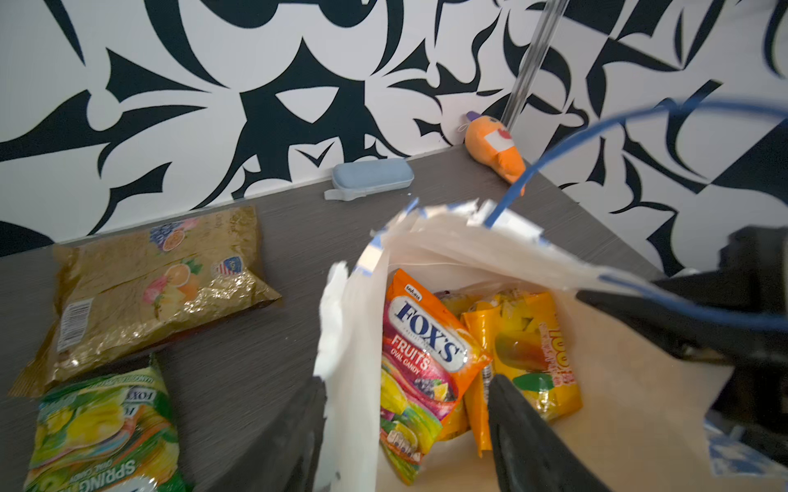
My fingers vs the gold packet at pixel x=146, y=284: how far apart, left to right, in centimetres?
Close to 32.5 centimetres left.

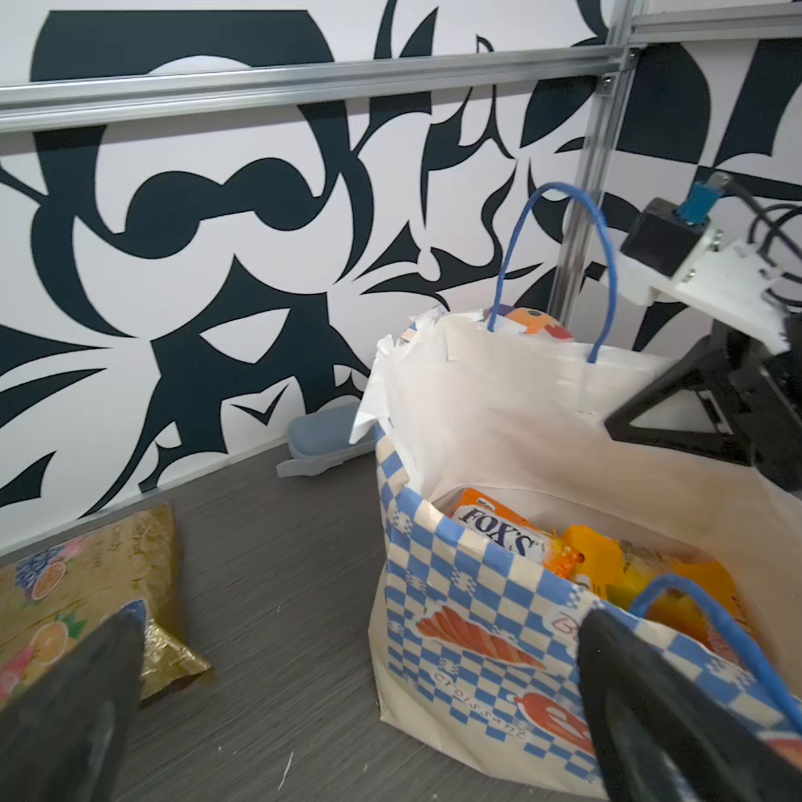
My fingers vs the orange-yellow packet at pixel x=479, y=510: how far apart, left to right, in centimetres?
Close to 11.3 centimetres right.

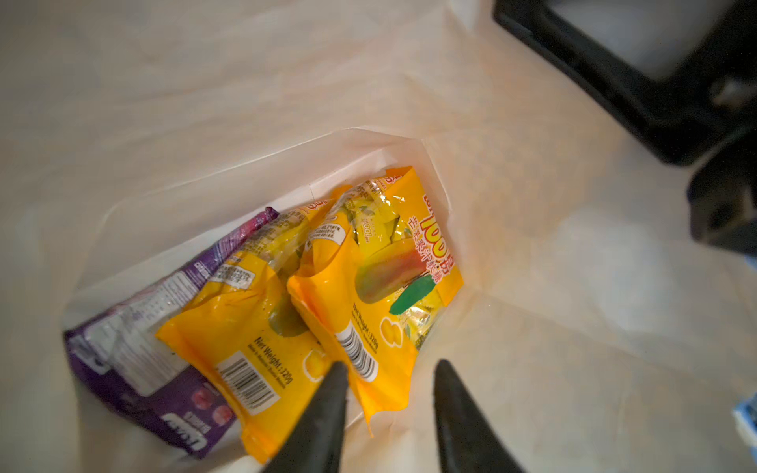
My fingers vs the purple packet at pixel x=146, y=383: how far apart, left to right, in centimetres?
Close to 14.2 centimetres left.

